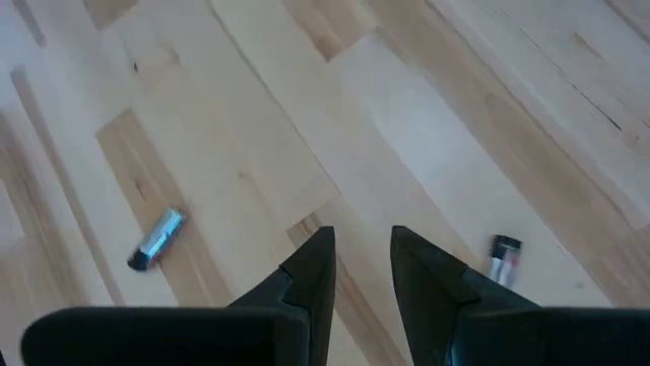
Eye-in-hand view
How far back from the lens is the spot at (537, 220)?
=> 19 cm.
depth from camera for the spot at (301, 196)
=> 22 cm.
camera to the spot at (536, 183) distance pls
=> 19 cm.
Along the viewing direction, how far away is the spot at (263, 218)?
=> 22 cm.
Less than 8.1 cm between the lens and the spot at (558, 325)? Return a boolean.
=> True
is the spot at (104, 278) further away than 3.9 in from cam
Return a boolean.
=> True
